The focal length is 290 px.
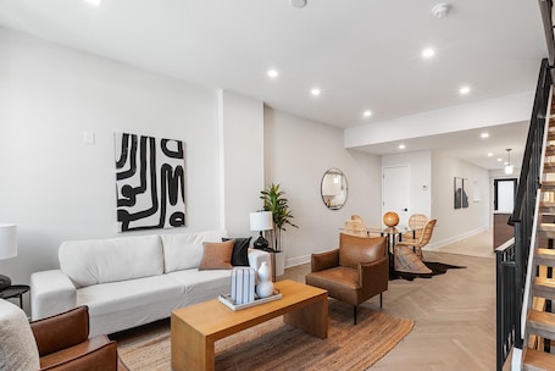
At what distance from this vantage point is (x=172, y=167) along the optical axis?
13.4ft

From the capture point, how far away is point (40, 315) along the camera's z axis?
251 centimetres

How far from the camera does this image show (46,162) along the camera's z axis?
11.0 ft

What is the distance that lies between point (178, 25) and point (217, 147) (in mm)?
1891

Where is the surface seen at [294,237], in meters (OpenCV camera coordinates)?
(0.37, 0.99, 5.55)

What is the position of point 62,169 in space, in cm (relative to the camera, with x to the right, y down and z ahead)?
(-222, -16, 342)

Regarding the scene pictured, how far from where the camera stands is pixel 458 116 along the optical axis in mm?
4632

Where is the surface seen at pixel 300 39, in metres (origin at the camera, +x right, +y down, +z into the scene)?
(0.26, -1.46, 3.00)

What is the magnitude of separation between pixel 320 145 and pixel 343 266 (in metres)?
3.14

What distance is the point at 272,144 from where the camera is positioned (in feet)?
17.5

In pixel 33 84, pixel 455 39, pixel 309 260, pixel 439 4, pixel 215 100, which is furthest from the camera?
pixel 309 260

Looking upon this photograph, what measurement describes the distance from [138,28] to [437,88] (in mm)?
3758

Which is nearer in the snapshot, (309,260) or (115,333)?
(115,333)

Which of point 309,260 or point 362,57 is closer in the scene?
point 362,57

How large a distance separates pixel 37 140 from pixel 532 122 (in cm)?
473

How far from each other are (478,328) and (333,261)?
1631 mm

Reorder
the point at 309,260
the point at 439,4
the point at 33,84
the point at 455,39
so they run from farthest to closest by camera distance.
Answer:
1. the point at 309,260
2. the point at 33,84
3. the point at 455,39
4. the point at 439,4

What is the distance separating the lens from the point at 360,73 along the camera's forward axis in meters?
3.70

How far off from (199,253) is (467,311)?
318 centimetres

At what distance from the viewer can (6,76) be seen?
10.5 ft

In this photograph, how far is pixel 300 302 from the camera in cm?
242

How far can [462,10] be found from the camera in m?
2.37

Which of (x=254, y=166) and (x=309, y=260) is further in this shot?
(x=309, y=260)
